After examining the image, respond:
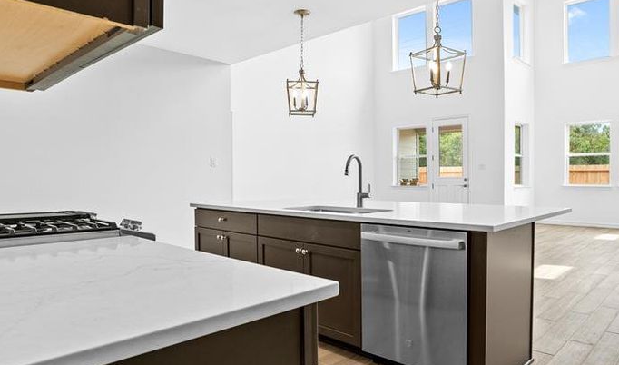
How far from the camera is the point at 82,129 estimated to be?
4.48 meters

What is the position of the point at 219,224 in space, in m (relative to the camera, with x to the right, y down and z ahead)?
(-0.66, 0.32, 3.47)

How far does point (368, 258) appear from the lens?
93.7 inches

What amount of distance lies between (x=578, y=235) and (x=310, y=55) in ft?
17.3

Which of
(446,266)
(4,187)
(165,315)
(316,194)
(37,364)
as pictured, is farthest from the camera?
(316,194)

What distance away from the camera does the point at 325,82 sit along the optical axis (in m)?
8.07

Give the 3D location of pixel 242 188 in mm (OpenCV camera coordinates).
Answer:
(-901, 84, 6449)

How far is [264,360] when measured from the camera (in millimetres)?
855

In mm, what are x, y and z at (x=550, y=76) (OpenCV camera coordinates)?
(4675, -2053, 8374)

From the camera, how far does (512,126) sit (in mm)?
7668

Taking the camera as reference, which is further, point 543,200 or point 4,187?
point 543,200

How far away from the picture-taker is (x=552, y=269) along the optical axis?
15.1 feet

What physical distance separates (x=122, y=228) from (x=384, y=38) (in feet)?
27.3

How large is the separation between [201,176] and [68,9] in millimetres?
4925

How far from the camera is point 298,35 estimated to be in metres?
4.56

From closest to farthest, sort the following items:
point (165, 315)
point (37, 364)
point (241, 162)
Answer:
point (37, 364), point (165, 315), point (241, 162)

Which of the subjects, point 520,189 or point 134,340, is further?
point 520,189

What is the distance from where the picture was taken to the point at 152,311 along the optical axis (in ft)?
2.50

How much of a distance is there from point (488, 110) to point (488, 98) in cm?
20

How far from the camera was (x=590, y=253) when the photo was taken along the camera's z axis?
534 cm

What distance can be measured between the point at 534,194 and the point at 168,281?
29.4ft

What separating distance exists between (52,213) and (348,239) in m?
1.37

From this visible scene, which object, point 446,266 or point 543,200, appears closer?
point 446,266
